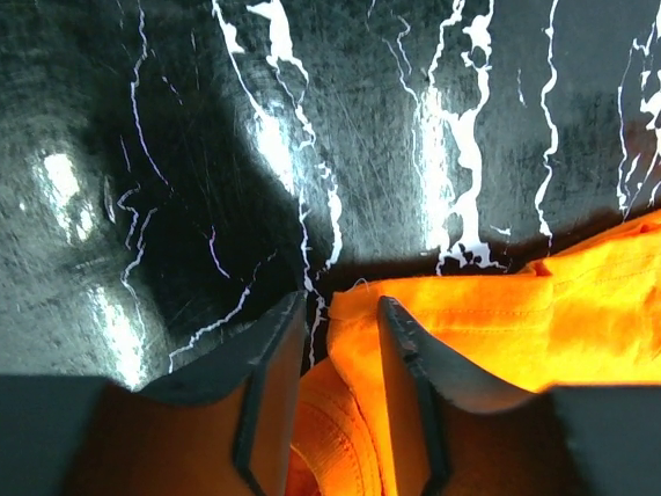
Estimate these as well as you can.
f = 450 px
between pixel (651, 140) and pixel (322, 281) which is further from camera Pixel (651, 140) is deeper.
between pixel (574, 112) and pixel (365, 427) which is further from camera Pixel (574, 112) is deeper.
between pixel (544, 282) and pixel (147, 226) which is further from camera Pixel (544, 282) is deeper.
How far is pixel (317, 474) from where the picture was taken in centimeters? Depth: 13 cm.
Estimate the true distance between pixel (651, 140) and pixel (317, 474). (in centimeters) approx 19 cm
